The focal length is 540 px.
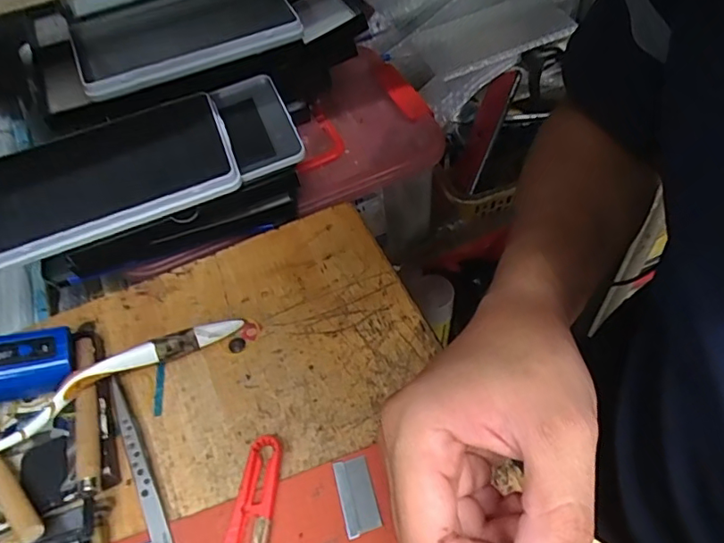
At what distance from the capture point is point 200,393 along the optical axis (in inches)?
12.96

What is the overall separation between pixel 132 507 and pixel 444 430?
0.201 m

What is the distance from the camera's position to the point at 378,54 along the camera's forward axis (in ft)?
1.851

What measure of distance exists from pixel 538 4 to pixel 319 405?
19.46 inches

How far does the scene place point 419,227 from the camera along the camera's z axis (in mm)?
568

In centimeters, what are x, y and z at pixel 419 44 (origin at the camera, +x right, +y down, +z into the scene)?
(6.0, -23.9, 56.4)

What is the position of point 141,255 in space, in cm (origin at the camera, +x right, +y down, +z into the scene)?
(-16.3, -1.2, 40.4)

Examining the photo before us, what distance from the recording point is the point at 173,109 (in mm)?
410

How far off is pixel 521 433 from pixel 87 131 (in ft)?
1.219

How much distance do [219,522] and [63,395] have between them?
0.372ft

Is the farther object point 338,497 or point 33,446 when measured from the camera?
point 33,446

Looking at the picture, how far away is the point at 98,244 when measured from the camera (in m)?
0.376

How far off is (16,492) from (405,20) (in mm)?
537

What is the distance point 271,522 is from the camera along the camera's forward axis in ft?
0.904

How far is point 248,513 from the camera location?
0.915 feet

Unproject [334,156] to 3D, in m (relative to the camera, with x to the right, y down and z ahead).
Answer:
(-0.024, -0.102, 0.479)

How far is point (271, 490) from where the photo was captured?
0.931ft

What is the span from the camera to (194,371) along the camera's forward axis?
33.9 cm

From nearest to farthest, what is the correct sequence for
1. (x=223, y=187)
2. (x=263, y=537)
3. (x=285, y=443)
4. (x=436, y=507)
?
1. (x=436, y=507)
2. (x=263, y=537)
3. (x=285, y=443)
4. (x=223, y=187)

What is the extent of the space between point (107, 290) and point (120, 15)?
22.2cm

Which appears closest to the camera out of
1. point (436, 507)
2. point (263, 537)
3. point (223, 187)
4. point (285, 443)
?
point (436, 507)

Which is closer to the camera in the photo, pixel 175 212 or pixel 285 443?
pixel 285 443

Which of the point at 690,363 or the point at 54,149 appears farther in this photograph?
the point at 54,149
